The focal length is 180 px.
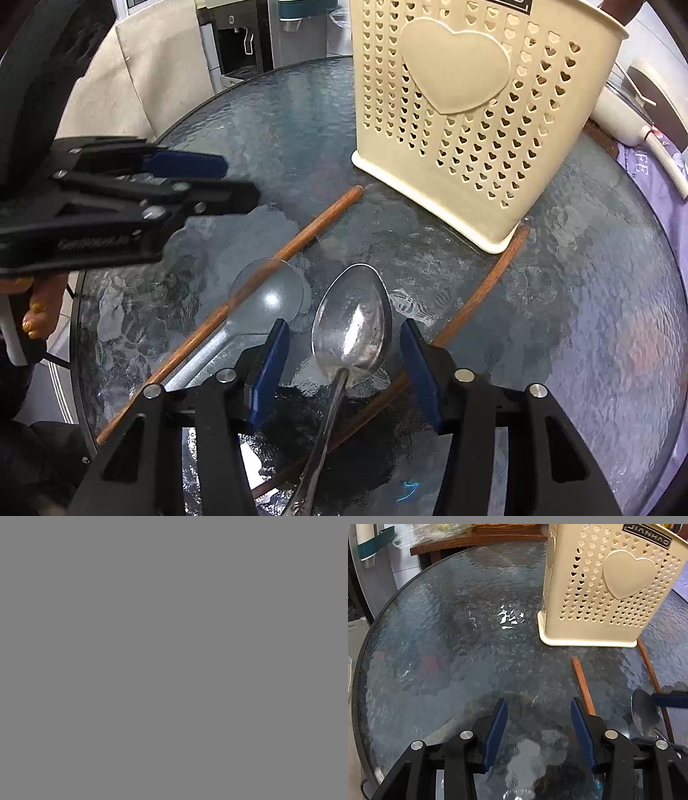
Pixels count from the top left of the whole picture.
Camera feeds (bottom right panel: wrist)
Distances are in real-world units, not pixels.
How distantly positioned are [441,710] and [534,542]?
552 mm

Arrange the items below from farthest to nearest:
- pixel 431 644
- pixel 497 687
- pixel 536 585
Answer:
pixel 536 585, pixel 431 644, pixel 497 687

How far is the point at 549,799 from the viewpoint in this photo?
0.105 m

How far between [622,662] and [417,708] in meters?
0.231

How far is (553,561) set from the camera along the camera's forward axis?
0.405ft

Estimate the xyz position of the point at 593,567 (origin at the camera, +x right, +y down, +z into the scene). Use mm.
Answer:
(59, -76, 117)

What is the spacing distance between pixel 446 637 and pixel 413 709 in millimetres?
97

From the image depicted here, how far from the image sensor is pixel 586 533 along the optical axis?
0.093 m

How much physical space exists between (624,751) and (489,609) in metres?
0.228

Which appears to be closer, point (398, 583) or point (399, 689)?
point (399, 689)

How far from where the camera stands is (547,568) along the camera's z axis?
0.152 metres

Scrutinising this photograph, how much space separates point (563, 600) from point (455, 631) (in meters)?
0.137

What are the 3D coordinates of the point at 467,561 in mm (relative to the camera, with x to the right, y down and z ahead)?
(-127, -235, 357)

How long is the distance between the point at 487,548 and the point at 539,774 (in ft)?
1.719

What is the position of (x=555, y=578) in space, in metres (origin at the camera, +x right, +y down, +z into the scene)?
(0.030, -0.070, 0.133)

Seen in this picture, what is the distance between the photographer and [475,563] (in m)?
0.346

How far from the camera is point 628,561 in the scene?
4.15 inches

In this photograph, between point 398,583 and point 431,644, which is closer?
point 431,644

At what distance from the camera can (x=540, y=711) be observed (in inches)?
5.98

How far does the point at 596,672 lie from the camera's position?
17.7 centimetres

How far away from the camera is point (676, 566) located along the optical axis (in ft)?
0.316

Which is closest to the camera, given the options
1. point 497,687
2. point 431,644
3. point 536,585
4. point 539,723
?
point 539,723

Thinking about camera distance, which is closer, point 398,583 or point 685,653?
point 685,653
